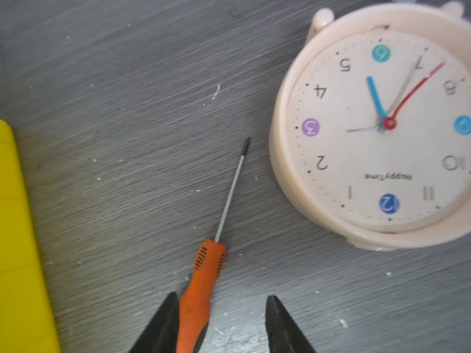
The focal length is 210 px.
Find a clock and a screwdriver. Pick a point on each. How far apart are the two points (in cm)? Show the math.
Clock: pixel (400, 134), depth: about 11.5 cm
Screwdriver: pixel (194, 304), depth: about 13.3 cm
Gap across the image: about 15.2 cm
Depth gap = 13.3 - 11.5 = 1.8 cm
Straight-line distance = sqrt(gap across the image^2 + depth gap^2) = sqrt(15.2^2 + 1.8^2) = 15.3 cm
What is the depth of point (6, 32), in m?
0.175
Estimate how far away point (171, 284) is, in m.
0.148
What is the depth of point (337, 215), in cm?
11.4
